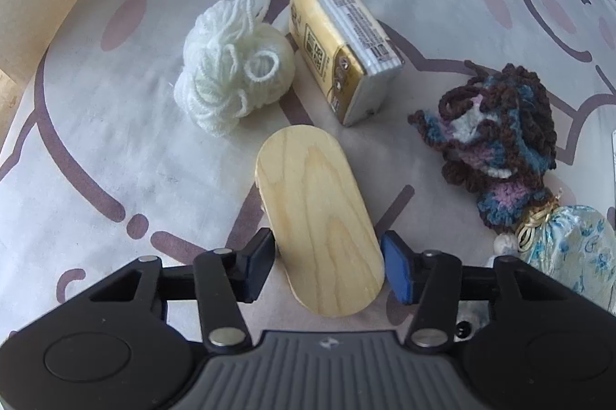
- To set a cup down as far from the cartoon-print cloth near x=99, y=108 as possible, which side of the image should it go on, left or right?
- Right.
- Would a gripper entering from the right border of the photo reach the cartoon-print cloth near x=99, y=108 sooner than one entering from the left border?
- No.
